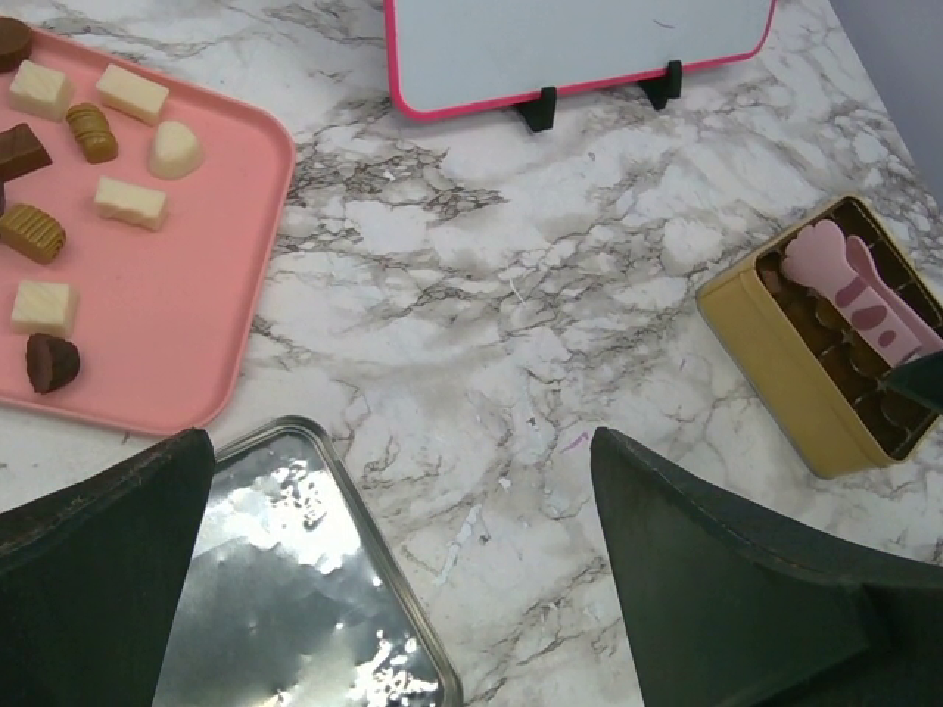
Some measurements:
<question>If the photo were mistakenly rotated 180 degrees and then flipped top-to-bottom, which side of centre would the silver tin seen at x=301, y=625 be on, right or left?
A: right B: left</question>
<answer>A: right</answer>
<question>If this photo were flipped top to bottom, which half would the part of the silver tin seen at x=301, y=625 appear in, right or left?
A: left B: right</question>
<answer>A: left</answer>
